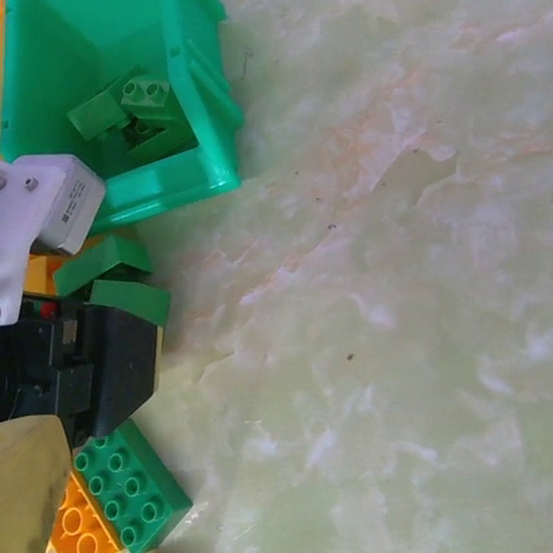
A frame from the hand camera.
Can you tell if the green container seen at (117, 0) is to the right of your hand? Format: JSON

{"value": false}

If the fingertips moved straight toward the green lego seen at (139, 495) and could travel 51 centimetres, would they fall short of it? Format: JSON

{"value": false}

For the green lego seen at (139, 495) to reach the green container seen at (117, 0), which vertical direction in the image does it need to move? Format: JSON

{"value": "up"}

